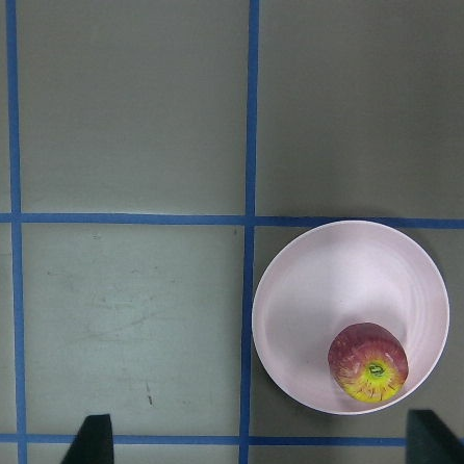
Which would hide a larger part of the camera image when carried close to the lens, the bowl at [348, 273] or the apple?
the bowl

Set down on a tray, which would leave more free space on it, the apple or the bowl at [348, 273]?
the apple

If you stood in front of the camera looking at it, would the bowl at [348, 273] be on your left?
yes

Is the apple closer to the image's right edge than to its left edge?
yes

